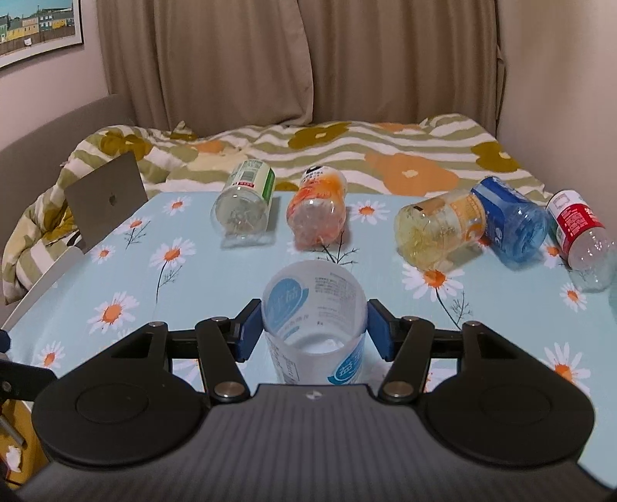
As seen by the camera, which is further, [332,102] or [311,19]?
[332,102]

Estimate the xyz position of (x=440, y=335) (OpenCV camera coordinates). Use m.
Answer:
(0.045, 0.034, 0.089)

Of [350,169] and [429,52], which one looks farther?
[429,52]

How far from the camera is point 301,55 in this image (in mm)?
1095

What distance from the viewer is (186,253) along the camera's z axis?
309 millimetres

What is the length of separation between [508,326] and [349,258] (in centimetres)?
16.4

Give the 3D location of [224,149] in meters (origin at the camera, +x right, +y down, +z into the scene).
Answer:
(-0.353, -0.356, 1.092)

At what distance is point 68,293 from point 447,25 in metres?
1.66

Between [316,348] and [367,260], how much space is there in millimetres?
122

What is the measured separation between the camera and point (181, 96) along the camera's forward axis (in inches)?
54.93

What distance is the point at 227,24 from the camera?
1.09m

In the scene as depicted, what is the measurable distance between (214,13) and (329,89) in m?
0.74

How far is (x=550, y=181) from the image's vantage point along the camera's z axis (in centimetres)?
77.1

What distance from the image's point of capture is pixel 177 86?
1356mm

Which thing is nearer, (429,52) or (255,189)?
(255,189)

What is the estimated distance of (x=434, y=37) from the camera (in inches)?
41.93

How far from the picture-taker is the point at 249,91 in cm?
129.0
